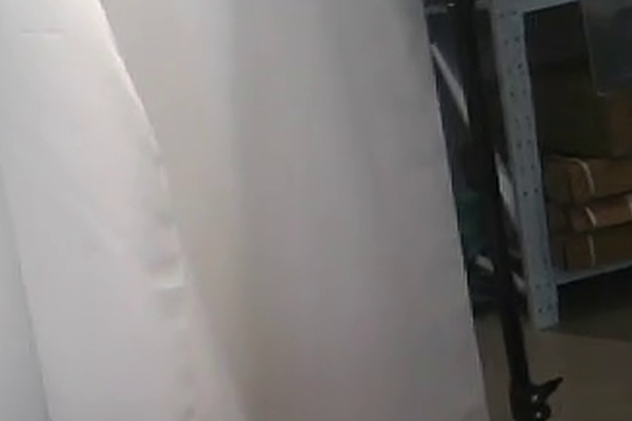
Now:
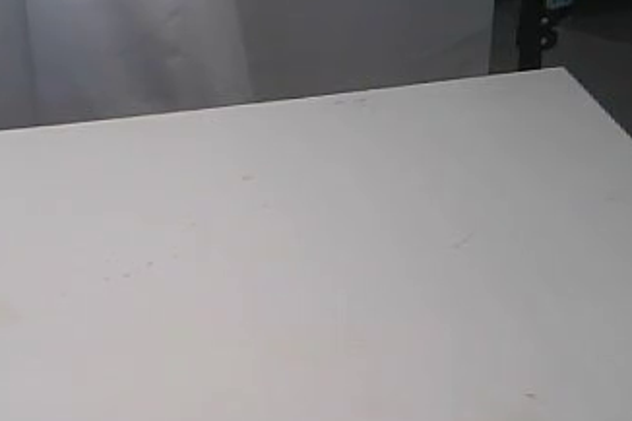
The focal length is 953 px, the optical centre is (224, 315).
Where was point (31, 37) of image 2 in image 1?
out of view
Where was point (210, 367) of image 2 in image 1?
out of view
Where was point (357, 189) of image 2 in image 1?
out of view
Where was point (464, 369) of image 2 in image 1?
out of view
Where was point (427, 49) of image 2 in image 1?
out of view
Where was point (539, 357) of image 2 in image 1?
out of view
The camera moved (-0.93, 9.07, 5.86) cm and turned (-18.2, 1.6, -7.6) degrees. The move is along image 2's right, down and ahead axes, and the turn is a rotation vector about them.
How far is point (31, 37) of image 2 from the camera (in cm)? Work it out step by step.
Same point in image 1: out of view, so can't triangulate
Depth by eye ≈ 86.1 cm
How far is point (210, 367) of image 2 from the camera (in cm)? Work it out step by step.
Same point in image 1: out of view, so can't triangulate
Depth by eye ≈ 43.9 cm
